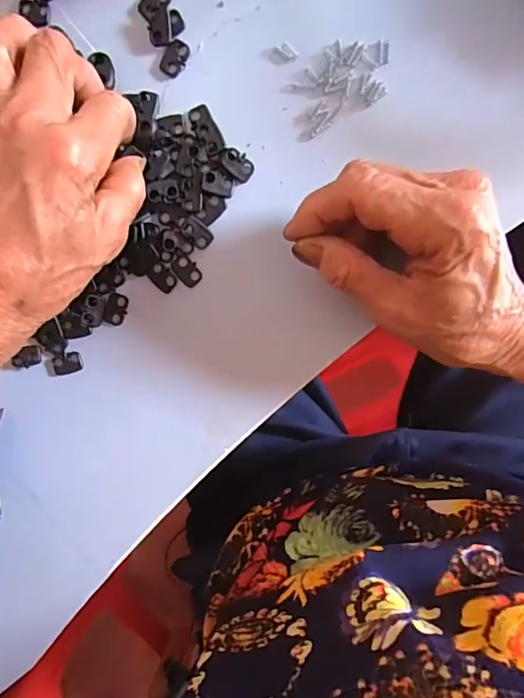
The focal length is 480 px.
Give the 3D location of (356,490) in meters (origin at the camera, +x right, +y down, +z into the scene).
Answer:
(0.069, 0.104, 0.348)

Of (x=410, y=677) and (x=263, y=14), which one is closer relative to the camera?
(x=410, y=677)

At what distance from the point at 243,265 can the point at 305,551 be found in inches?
8.18

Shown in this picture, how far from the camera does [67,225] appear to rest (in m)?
0.199

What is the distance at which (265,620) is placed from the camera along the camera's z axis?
0.892ft

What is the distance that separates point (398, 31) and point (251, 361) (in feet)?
0.615

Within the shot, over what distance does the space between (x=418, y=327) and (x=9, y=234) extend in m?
0.178

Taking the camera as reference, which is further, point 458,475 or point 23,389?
point 458,475

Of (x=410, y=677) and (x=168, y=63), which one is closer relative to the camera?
(x=410, y=677)

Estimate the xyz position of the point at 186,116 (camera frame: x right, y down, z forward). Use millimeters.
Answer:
(-42, -127, 272)

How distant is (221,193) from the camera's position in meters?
0.271

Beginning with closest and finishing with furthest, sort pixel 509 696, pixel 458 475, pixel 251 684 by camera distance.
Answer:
pixel 509 696
pixel 251 684
pixel 458 475

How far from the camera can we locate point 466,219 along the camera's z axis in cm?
19.5

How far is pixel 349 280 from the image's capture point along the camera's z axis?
0.224 meters

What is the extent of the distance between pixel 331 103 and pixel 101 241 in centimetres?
14.4

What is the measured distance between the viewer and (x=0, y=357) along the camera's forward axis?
7.99 inches

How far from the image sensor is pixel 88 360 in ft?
0.937

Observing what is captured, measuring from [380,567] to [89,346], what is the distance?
0.215m

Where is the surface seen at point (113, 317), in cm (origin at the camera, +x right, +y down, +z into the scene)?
(-8.8, -1.8, 28.2)

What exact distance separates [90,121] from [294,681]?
0.893 ft

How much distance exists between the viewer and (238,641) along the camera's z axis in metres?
0.262

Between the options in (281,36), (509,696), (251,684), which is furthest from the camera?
(281,36)

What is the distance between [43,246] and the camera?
19.5cm
